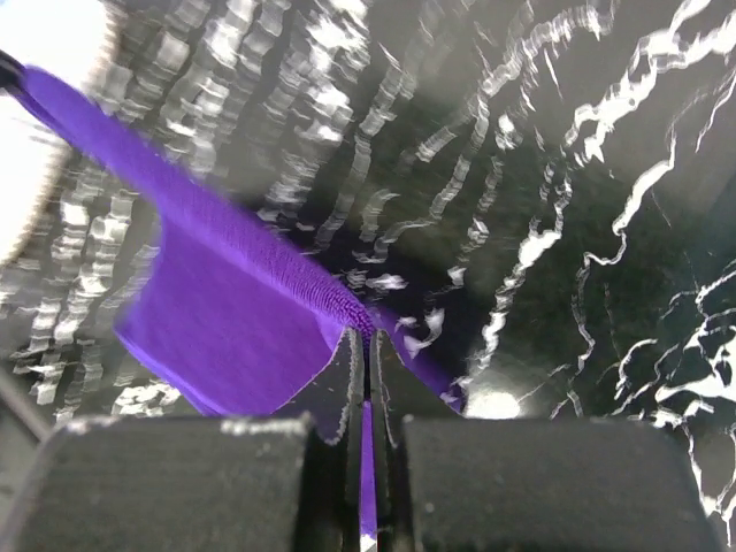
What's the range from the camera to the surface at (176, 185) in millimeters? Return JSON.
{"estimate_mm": 205}
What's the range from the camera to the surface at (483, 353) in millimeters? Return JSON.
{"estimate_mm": 295}
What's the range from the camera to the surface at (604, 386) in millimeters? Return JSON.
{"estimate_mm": 268}
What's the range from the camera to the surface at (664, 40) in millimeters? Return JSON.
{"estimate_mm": 271}
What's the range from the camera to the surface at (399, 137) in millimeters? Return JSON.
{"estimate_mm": 328}
